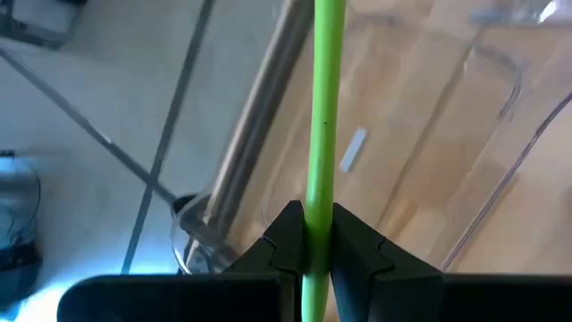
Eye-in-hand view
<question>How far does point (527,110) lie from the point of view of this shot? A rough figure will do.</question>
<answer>0.2 meters</answer>
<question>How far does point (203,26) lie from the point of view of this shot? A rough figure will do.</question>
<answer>1.5 meters</answer>
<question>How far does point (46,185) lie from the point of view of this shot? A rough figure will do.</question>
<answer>2.4 meters</answer>
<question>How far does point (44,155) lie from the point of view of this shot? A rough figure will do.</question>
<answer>2.4 meters</answer>
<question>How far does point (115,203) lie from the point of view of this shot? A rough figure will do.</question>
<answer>2.0 meters</answer>
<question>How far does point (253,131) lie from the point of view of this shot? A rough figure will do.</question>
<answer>0.3 meters</answer>
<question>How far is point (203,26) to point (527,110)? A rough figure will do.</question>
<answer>1.6 meters</answer>
